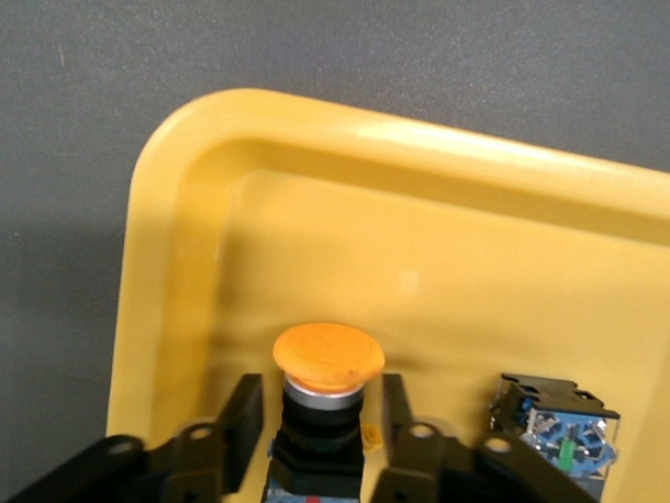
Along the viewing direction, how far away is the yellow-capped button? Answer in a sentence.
The yellow-capped button sits 14.3 cm from the camera.
